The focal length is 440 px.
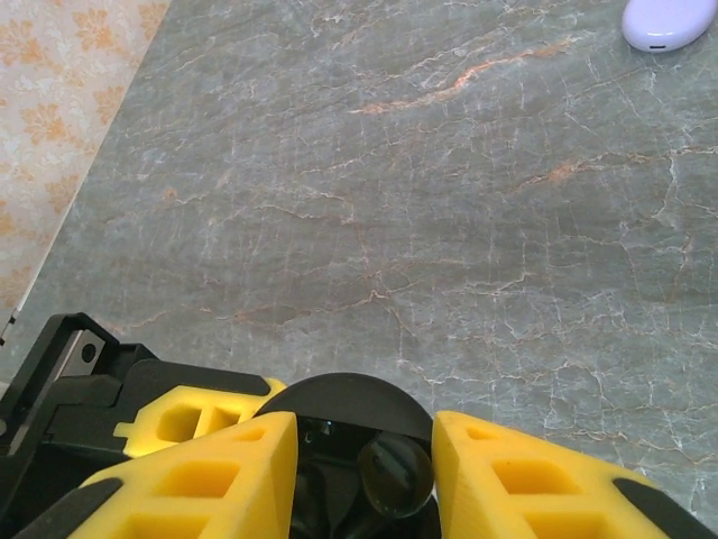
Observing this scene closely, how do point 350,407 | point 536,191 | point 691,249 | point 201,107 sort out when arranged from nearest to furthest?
1. point 350,407
2. point 691,249
3. point 536,191
4. point 201,107

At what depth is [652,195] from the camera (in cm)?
26.0

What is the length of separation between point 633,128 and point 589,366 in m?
0.153

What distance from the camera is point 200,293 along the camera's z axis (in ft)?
1.317

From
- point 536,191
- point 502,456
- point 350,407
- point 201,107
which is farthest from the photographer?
point 201,107

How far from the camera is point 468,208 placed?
0.310 metres

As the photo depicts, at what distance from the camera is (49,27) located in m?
0.545

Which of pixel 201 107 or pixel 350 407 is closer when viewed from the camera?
pixel 350 407

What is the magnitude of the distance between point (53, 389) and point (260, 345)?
9.41 inches

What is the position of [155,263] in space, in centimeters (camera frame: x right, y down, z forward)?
(-21.0, -0.3, 44.1)

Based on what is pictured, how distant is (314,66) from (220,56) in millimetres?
145

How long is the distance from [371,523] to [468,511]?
39 mm

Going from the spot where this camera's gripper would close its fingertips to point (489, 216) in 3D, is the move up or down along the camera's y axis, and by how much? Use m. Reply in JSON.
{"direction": "up", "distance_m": 0.069}

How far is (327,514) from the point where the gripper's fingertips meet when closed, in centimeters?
2.2

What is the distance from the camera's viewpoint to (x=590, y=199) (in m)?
0.276

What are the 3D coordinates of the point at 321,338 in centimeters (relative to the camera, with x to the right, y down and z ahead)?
(-3.2, 5.5, 33.3)

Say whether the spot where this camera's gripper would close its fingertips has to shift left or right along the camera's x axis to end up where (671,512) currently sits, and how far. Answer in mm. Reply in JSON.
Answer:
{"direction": "right", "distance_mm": 39}

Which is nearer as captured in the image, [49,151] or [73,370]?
[73,370]

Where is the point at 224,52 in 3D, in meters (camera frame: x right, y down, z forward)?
(-0.157, -0.242, 0.494)

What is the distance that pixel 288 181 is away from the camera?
1.288 feet

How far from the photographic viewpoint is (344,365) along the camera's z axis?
318 millimetres

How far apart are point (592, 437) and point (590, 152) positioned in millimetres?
176

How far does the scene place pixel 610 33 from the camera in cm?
30.1

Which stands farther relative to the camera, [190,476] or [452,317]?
[452,317]

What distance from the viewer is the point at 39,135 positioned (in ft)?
1.863

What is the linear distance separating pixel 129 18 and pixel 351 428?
2.372 ft

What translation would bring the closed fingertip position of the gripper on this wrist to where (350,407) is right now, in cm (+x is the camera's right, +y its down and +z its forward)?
(-0.3, -0.3, 0.7)
